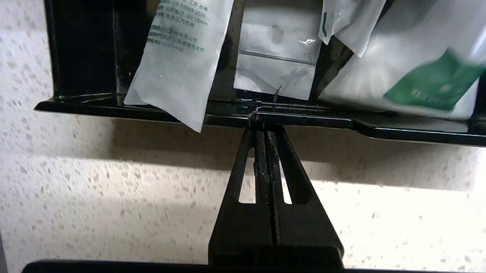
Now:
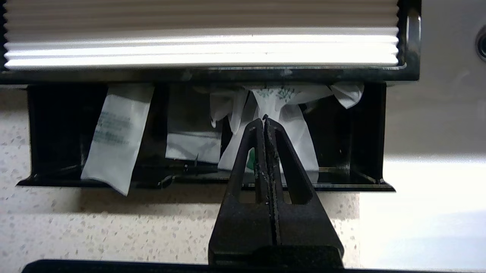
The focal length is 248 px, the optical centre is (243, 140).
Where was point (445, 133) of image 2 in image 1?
out of view
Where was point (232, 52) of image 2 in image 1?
out of view
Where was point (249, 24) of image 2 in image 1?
out of view
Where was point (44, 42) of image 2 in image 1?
out of view
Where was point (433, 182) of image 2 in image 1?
out of view
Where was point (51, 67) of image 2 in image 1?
out of view
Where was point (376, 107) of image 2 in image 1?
out of view
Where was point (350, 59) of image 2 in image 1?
out of view
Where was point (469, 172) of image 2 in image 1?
out of view
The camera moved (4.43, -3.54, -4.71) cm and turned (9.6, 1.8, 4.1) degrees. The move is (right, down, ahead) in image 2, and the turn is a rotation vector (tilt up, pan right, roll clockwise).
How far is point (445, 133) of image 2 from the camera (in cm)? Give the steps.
Same point in image 1: out of view, so can't triangulate
Estimated depth ≈ 31.6 cm
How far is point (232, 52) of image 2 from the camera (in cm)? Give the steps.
Same point in image 1: out of view, so can't triangulate
Estimated depth ≈ 12.5 cm
